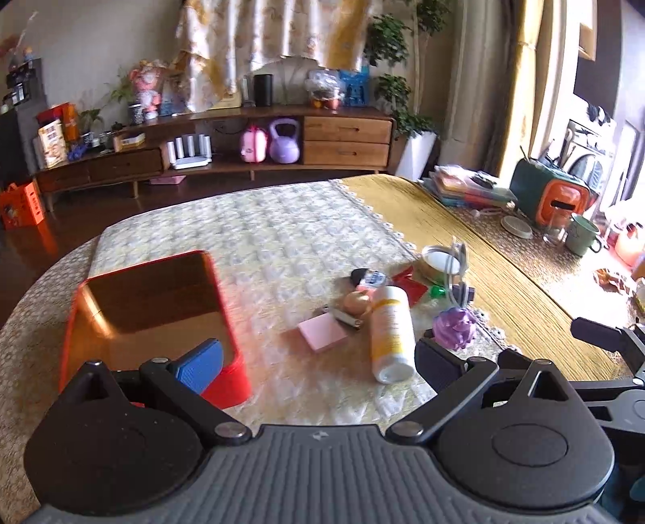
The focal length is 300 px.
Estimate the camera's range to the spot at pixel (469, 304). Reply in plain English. Approximately 38.0cm.
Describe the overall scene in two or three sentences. A robot's black gripper reaches over a table with a pale lace-like cloth, where a red bin stands beside a loose group of small items. Behind the table is a low wooden cabinet with kettlebells, a router and other things on it, along with plants and patterned curtains. More household items sit on a surface to the right.
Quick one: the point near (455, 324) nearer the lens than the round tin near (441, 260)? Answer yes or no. Yes.
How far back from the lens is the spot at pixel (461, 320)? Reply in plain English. Roughly 29.4cm.
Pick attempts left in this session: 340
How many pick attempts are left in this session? There are 340 pick attempts left in this session.
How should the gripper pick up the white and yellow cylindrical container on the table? Grip it gently around the middle of its body and keep it level while lifting, so it doesn't roll or slip.
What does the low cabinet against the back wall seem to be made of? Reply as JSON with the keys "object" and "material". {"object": "low cabinet", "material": "wood"}
